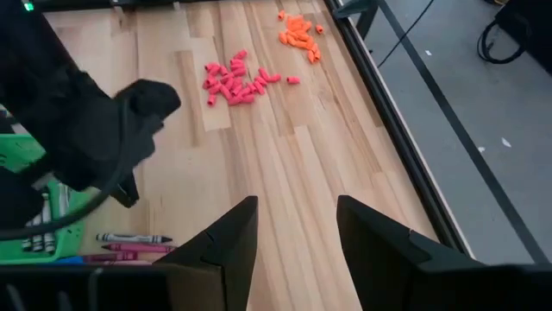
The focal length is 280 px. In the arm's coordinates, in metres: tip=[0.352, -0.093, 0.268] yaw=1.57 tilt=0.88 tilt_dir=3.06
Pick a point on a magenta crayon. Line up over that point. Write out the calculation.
Magenta crayon: at (119, 247)
Going straight down, the gripper lands at: (261, 280)
Gap right in the picture: about -0.177 m
Gap up in the picture: about 0.034 m
Picture right, in the arm's axes = (cos(yaw), sin(yaw)) = (cos(1.57), sin(1.57)) = (0.001, 1.000)
Picture up, in the arm's axes = (-sin(yaw), cos(yaw)) = (-1.000, 0.001)
Move = gap right * picture right + gap up * picture up = -0.177 * (0.001, 1.000) + 0.034 * (-1.000, 0.001) = (-0.034, -0.177) m
New position = tip + move = (0.352, -0.093) + (-0.034, -0.177) = (0.318, -0.270) m
Length of the move = sqrt((-0.034)^2 + (-0.177)^2) = 0.180 m
Already lined up (within 0.02 m)? 0.180 >= 0.02, so no
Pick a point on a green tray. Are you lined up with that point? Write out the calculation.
Green tray: at (21, 150)
Going straight down, the gripper lands at: (261, 280)
Gap right in the picture: about -0.313 m
Gap up in the picture: about 0.144 m
Picture right, in the arm's axes = (cos(yaw), sin(yaw)) = (cos(1.57), sin(1.57)) = (0.001, 1.000)
Picture up, in the arm's axes = (-sin(yaw), cos(yaw)) = (-1.000, 0.001)
Move = gap right * picture right + gap up * picture up = -0.313 * (0.001, 1.000) + 0.144 * (-1.000, 0.001) = (-0.144, -0.313) m
New position = tip + move = (0.352, -0.093) + (-0.144, -0.313) = (0.208, -0.406) m
Length of the move = sqrt((-0.144)^2 + (-0.313)^2) = 0.345 m
Lined up (within 0.02 m)? 0.345 >= 0.02, so no
